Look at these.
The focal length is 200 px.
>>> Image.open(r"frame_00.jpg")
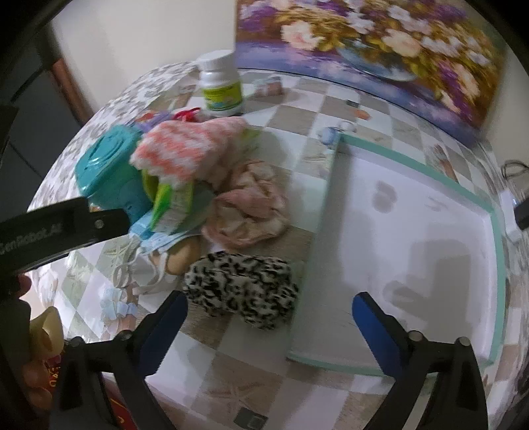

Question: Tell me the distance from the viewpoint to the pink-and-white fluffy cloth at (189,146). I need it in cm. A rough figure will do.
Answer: 14 cm

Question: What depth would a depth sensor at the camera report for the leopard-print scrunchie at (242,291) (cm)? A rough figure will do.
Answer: 14 cm

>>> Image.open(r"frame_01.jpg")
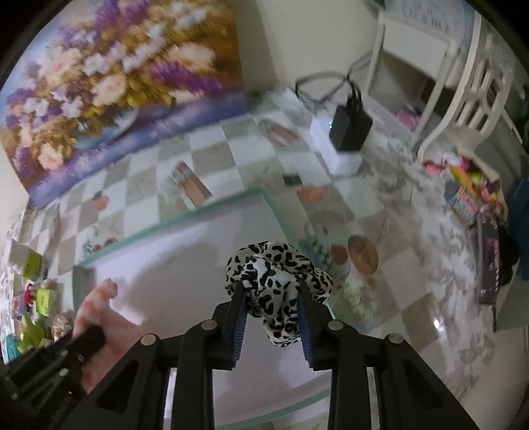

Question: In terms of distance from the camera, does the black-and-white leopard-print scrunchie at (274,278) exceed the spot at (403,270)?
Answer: no

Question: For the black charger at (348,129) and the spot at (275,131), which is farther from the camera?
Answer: the spot at (275,131)

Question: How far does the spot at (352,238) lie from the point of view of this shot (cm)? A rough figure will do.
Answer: 24 cm

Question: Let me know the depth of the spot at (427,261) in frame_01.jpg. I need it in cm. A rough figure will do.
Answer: 23 cm

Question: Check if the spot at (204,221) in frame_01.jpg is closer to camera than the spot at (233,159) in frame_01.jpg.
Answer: yes

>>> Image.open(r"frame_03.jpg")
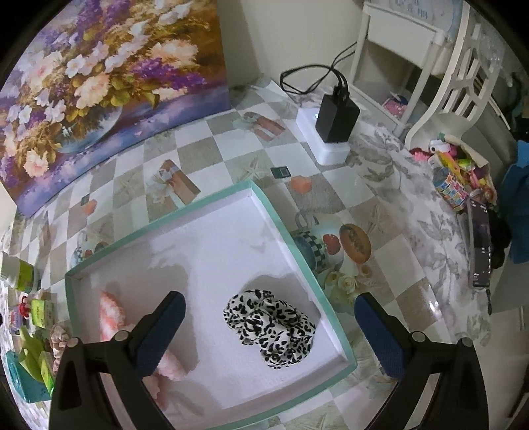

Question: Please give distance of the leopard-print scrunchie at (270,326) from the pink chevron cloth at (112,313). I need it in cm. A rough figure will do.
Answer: 15 cm

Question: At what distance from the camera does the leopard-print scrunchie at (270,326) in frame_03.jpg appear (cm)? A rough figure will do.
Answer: 15 cm

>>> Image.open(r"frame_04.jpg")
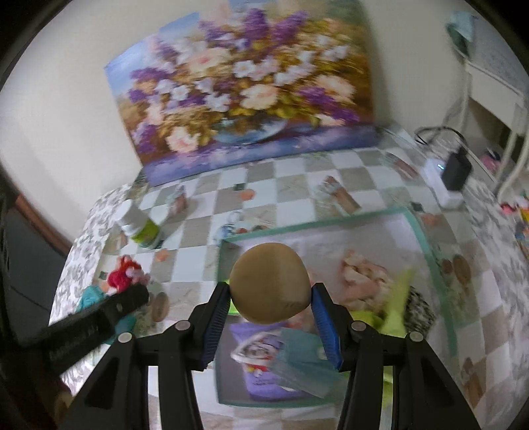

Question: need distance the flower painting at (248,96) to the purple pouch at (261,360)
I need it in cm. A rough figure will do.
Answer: 45 cm

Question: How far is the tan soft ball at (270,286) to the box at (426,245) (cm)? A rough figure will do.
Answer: 25 cm

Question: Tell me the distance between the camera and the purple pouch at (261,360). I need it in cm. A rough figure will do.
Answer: 18 cm

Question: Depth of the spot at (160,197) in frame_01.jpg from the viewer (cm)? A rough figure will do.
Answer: 26 cm

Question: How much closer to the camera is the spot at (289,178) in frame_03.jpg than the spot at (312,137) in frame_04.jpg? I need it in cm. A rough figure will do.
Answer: 14 cm

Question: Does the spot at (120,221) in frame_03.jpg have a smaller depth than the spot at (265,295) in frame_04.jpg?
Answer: no

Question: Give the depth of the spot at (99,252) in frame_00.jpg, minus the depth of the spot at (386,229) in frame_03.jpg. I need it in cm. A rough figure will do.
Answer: -5 cm

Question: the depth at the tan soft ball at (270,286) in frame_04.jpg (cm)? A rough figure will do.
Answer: 11 cm

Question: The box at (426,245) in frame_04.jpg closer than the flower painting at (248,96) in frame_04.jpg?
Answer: yes

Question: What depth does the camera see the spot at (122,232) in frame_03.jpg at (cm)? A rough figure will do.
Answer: 23 cm

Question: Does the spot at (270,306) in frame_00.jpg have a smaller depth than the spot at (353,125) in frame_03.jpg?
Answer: yes

